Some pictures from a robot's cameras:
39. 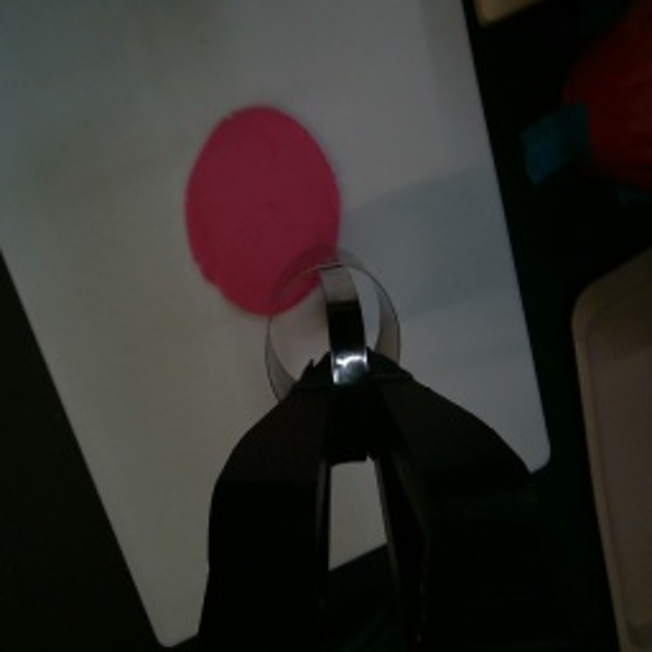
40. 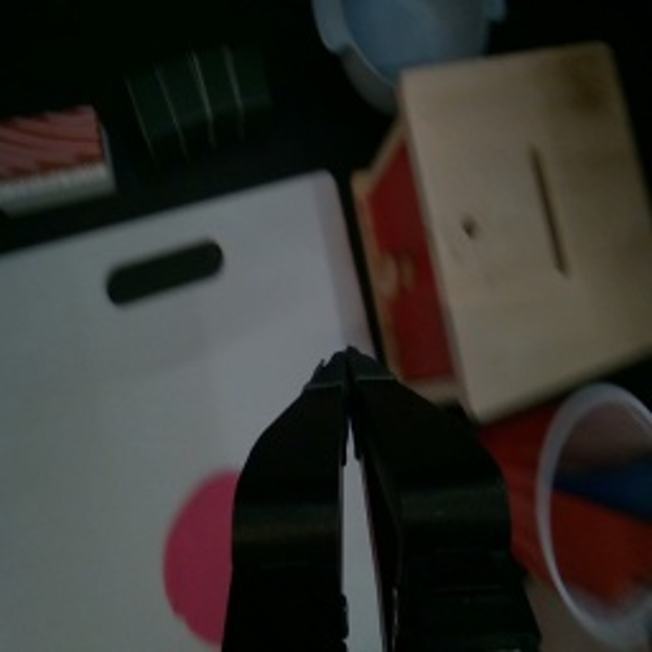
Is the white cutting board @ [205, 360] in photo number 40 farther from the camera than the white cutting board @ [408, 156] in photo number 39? yes
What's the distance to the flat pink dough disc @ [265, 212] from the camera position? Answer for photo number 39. 22 cm
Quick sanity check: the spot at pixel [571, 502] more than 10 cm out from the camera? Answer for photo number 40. yes
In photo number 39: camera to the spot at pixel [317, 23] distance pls 21 cm
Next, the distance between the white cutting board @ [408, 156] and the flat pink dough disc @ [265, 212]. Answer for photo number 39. 8 cm
